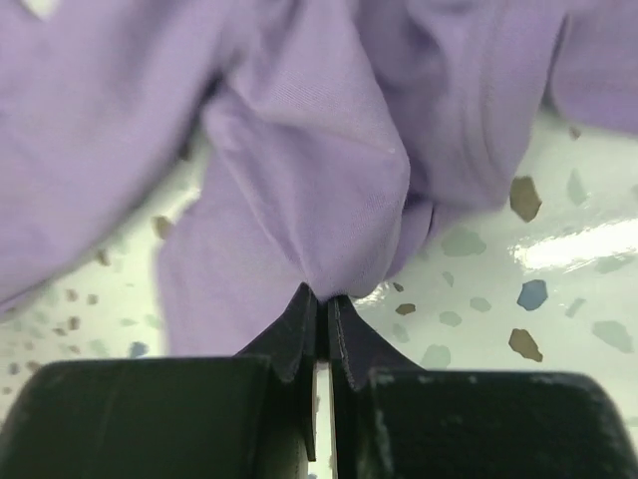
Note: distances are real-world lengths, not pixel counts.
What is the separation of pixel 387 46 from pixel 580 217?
110 mm

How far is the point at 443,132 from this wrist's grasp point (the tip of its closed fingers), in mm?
81

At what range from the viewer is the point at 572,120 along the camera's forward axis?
0.161 m

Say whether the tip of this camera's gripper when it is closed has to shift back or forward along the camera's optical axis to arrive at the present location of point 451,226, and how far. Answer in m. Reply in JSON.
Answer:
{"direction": "forward", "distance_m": 0.038}

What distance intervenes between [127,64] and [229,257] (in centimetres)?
10.9

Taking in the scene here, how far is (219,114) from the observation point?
0.180m

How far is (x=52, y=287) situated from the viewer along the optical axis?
293 millimetres

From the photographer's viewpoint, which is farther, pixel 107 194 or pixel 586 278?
pixel 107 194

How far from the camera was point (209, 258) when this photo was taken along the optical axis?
0.217 meters

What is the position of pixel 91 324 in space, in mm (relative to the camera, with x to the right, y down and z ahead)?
(-175, 58, 287)

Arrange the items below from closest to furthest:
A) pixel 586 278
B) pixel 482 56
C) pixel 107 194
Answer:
pixel 482 56 < pixel 586 278 < pixel 107 194

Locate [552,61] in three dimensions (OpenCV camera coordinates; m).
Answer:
(0.088, -0.072, 0.152)

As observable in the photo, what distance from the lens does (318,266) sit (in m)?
0.132

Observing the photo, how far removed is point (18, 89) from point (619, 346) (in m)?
0.352

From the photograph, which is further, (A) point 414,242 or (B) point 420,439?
(A) point 414,242

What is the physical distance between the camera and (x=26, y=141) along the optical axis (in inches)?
9.24

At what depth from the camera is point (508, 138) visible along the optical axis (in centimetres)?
15.6

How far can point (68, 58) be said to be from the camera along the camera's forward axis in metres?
0.203

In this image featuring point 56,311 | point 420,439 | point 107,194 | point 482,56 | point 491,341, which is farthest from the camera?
point 56,311

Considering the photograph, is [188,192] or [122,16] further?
[188,192]

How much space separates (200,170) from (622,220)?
0.210 m

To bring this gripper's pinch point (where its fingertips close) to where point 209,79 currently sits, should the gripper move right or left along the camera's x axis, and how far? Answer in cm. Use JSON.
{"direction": "left", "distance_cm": 5.4}

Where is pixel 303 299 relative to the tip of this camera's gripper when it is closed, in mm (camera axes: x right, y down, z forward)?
(-6, -1, -27)

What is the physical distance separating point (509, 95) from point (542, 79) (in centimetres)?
1.3

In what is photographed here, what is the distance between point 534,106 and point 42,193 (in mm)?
277

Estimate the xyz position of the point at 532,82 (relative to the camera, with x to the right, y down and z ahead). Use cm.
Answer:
(7.9, -6.2, 14.8)

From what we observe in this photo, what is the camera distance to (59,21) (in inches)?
8.25
